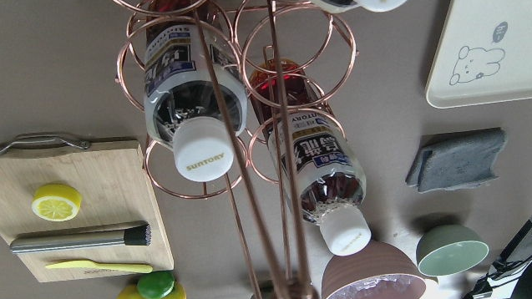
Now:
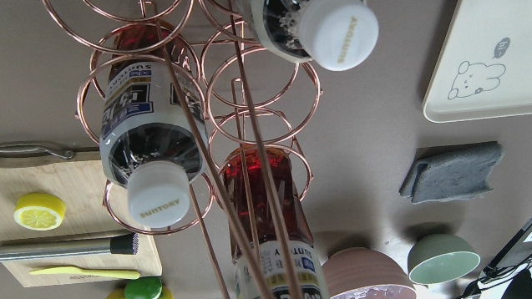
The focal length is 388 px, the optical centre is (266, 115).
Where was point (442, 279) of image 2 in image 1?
[451, 271]
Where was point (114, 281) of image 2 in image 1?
[127, 276]
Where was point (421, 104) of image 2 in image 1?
[423, 90]
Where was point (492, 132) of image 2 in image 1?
[495, 118]
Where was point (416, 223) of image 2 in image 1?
[423, 214]
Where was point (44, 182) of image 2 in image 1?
[61, 173]
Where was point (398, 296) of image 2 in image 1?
[408, 288]
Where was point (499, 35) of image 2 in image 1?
[497, 19]
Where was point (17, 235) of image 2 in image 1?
[34, 228]
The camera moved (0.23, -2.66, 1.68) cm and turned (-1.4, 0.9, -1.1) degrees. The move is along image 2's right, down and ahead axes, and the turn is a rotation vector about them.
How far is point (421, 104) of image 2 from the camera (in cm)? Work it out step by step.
Match in image 1: (423, 90)
Lens distortion: small
Corrected for the turn = (423, 90) rotated by (1.4, -0.9, 1.1) degrees = (417, 84)
Parallax in y = 84 - 104 = -20 px
Pixels from centre = 84 - 115 = -31 px
Depth = (focal length * move down - pixels from centre * move ahead) / parallax = (388 * (-2.66) - (-31) * 1.68) / (-20) = (-1032.08 - (-52.08)) / (-20) = -980 / (-20) = 49.0 cm
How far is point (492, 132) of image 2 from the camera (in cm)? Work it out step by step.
Match in image 1: (495, 118)
Lens distortion: small
Corrected for the turn = (495, 118) rotated by (1.4, -0.9, 1.1) degrees = (487, 113)
Parallax in y = 113 - 132 = -19 px
Pixels from centre = 113 - 115 = -2 px
Depth = (focal length * move down - pixels from centre * move ahead) / parallax = (388 * (-2.66) - (-2) * 1.68) / (-19) = (-1032.08 - (-3.36)) / (-19) = -1028.72 / (-19) = 54.1 cm
